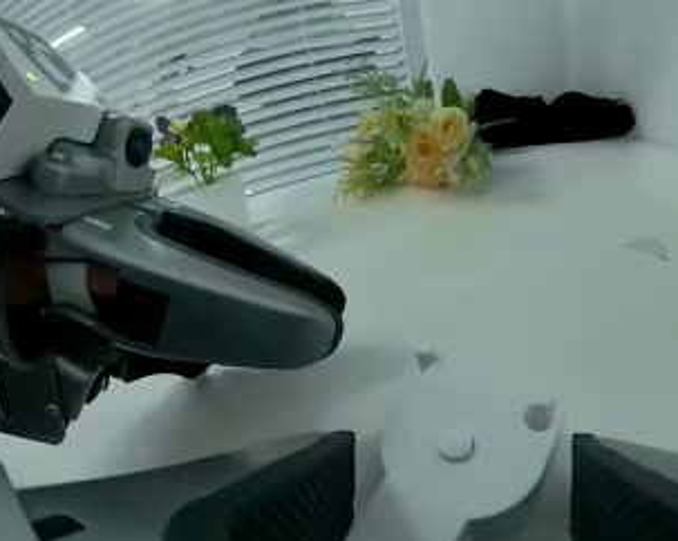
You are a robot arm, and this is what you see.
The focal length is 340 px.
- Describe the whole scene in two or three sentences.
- A dark grey robotic gripper reaches in from the left over a white surface, while another gripper's black ribbed fingertips and a white plastic part appear at the bottom. At the back are a bouquet of peach and cream flowers, a small leafy plant in a white pot, and a crumpled black item. White window blinds and pale walls form the background.
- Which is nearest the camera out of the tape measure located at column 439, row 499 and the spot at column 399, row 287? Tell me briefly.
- Should be the tape measure located at column 439, row 499.
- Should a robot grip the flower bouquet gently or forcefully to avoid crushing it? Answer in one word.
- Gently
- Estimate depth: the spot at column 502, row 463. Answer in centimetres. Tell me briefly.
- 7.6 cm from the camera.
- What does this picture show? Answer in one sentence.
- It shows robotic grippers over a white surface with flowers, a potted plant and a black item near window blinds in the background.
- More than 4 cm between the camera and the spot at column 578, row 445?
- Yes.
